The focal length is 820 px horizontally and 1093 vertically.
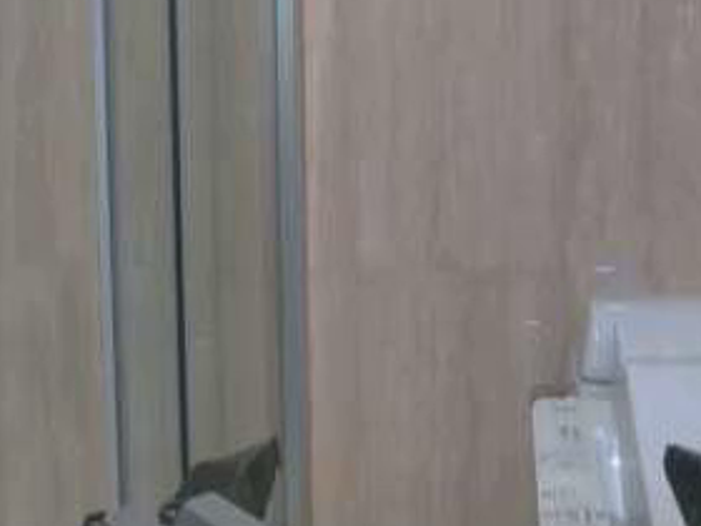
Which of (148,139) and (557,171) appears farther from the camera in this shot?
(557,171)

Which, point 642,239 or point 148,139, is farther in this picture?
point 642,239

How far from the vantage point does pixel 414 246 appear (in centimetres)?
99.1

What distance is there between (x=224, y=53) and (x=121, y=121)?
248 mm

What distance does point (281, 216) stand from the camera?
98.7cm

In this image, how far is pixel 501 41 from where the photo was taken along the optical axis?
0.966 metres

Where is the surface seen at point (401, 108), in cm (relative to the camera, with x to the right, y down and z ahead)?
(6.2, -14.2, 98.9)

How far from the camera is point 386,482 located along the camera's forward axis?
3.298ft

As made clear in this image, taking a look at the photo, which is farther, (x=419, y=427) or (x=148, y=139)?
(x=419, y=427)

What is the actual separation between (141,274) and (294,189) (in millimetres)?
369

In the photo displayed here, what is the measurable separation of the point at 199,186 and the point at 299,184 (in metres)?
0.244

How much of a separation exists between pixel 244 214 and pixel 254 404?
16.9cm

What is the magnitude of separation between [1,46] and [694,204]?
891mm

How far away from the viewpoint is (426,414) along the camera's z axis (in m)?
0.994

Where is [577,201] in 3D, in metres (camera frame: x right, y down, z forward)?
(0.274, -0.055, 0.955)

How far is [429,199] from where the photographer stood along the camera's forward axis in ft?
3.236

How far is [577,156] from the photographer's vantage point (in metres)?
0.954

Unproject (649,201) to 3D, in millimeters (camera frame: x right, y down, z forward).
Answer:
(360, -54, 940)

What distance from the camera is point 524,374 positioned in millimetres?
971

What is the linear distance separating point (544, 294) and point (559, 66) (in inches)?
8.26

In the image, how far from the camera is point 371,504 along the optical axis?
1009mm
